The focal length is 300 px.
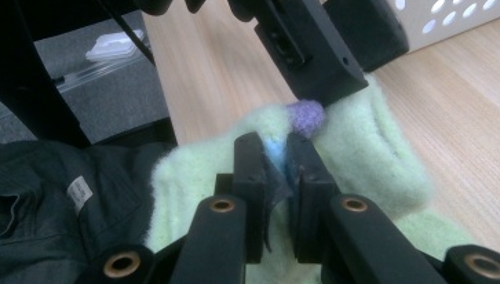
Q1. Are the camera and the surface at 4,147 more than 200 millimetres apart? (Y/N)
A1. Y

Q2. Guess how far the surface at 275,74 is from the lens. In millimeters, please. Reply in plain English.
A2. Looks like 225 millimetres.

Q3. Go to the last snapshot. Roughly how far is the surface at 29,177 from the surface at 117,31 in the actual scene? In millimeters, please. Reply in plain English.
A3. Just about 1279 millimetres.

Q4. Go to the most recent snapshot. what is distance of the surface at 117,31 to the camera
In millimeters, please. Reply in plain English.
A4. Roughly 1359 millimetres from the viewpoint.

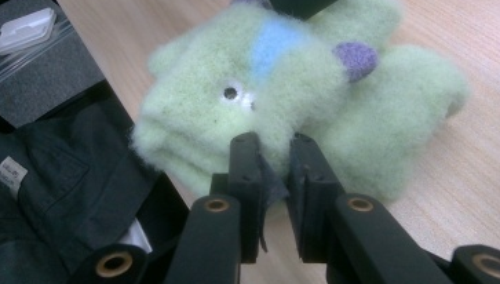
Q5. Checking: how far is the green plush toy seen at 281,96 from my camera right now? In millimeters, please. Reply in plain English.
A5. Somewhere near 102 millimetres.

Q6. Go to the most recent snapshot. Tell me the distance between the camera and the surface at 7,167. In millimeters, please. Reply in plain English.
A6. The depth is 247 millimetres.

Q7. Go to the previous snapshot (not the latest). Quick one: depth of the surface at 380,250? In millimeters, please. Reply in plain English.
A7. About 55 millimetres from the camera.

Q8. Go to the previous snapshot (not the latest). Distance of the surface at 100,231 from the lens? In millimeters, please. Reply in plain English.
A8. Close to 266 millimetres.

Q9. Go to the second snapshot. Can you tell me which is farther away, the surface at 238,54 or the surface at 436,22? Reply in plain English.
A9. It would be the surface at 436,22.

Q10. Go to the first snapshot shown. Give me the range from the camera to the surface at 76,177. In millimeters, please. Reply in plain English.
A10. Looks like 301 millimetres.

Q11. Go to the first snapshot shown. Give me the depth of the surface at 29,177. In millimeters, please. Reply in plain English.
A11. Around 277 millimetres.

